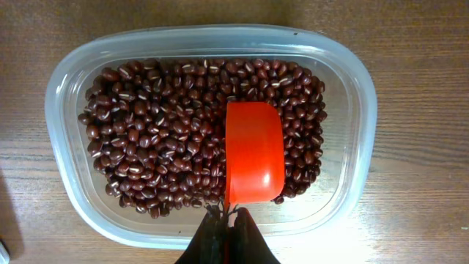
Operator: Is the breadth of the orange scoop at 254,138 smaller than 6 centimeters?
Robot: Yes
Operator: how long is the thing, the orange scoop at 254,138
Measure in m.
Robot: About 0.05 meters
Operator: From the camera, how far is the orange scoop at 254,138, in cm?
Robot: About 12 centimeters
